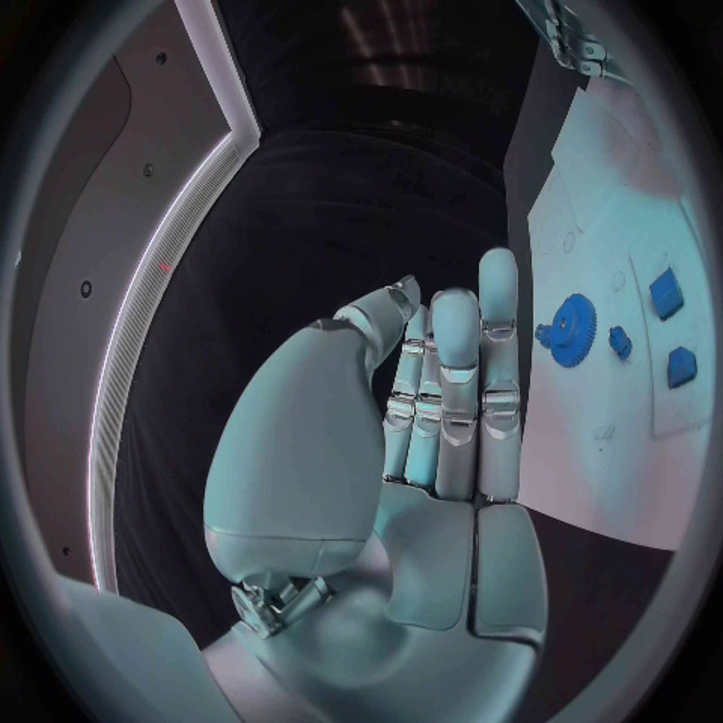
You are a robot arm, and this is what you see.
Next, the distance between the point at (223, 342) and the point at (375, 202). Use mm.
733 millimeters
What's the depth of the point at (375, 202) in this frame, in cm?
72.4 centimeters
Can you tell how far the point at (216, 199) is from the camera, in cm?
95.0 centimeters
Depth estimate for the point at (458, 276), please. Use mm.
635 millimeters
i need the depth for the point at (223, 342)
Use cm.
67.1 centimeters
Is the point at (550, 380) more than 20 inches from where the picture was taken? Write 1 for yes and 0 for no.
0
